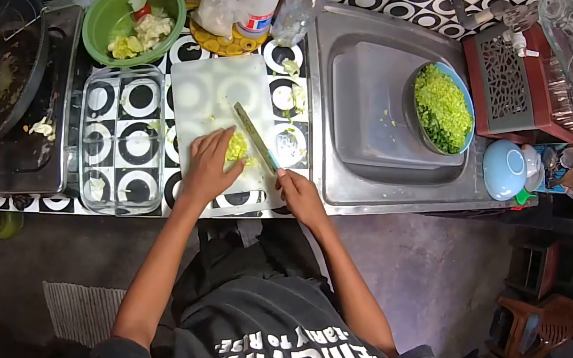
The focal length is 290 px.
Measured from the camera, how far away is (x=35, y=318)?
1055mm

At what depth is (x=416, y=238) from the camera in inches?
64.98

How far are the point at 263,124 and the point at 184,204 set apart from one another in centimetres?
23.4

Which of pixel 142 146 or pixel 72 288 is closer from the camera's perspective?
pixel 142 146

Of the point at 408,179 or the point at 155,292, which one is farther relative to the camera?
the point at 408,179

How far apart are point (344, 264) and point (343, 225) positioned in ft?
3.56

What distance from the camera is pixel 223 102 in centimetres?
56.4

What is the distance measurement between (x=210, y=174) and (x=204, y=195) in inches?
1.53

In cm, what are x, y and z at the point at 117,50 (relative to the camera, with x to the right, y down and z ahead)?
(-27.8, -22.6, 39.7)

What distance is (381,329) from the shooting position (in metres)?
0.39

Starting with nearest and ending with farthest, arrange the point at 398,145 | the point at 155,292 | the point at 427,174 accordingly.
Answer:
the point at 155,292, the point at 398,145, the point at 427,174

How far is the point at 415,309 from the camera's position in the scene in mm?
1675

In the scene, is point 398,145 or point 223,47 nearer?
point 223,47

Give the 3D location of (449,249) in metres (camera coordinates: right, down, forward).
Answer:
(1.164, 0.463, 1.751)

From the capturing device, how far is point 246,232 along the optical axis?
1.33 meters

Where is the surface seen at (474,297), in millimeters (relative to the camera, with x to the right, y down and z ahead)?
(1651, 949, 1926)

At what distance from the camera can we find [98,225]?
1199mm

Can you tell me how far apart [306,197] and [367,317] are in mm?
225

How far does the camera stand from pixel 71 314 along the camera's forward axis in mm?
1122

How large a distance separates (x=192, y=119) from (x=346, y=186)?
14.07 inches

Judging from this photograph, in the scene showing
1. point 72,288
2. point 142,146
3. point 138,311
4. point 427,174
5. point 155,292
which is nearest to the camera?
point 138,311

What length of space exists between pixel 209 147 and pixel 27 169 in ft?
1.16

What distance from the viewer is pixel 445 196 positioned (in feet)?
2.34
